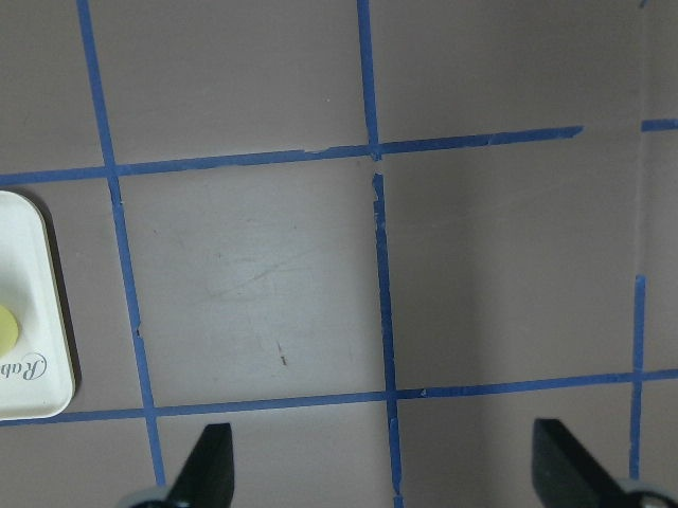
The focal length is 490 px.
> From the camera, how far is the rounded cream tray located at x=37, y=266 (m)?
0.459 m
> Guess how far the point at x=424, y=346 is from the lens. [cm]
47.6 cm
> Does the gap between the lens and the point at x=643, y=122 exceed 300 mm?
yes
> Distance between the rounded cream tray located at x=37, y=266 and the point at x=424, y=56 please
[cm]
40.2 cm
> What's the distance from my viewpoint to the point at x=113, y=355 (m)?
0.479 m
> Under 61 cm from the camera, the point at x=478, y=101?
yes
